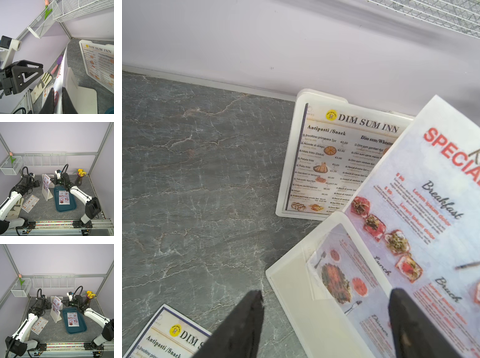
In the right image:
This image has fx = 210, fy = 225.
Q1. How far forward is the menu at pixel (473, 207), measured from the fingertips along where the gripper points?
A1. Approx. 2.3 in.

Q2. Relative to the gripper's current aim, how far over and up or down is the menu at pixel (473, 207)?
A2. Right 4.1 in and up 0.4 in.

